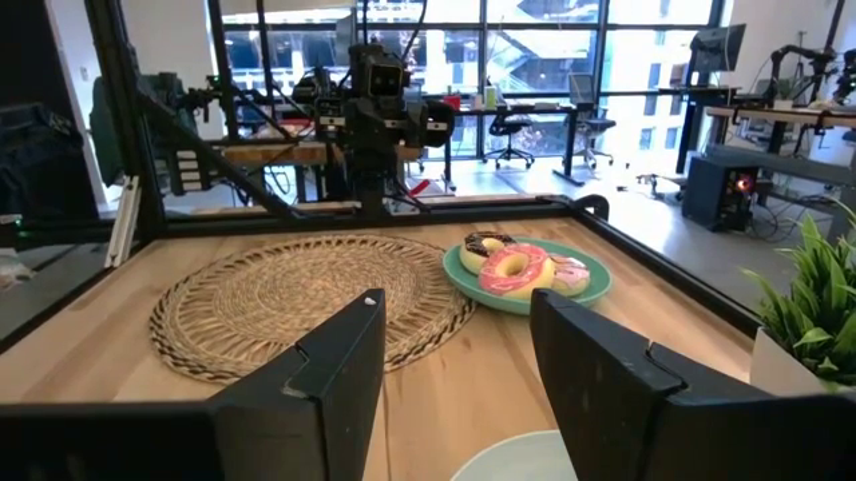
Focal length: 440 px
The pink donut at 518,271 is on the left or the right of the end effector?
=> That's right.
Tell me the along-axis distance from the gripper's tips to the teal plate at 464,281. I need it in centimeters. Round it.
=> Approximately 37 cm.
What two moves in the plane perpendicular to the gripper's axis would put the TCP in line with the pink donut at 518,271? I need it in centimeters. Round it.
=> Move the gripper 9 cm to the right and 15 cm down.
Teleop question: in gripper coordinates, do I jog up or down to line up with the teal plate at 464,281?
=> Move down.
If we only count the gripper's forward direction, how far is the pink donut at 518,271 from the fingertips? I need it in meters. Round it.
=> 0.36 m from the fingertips.
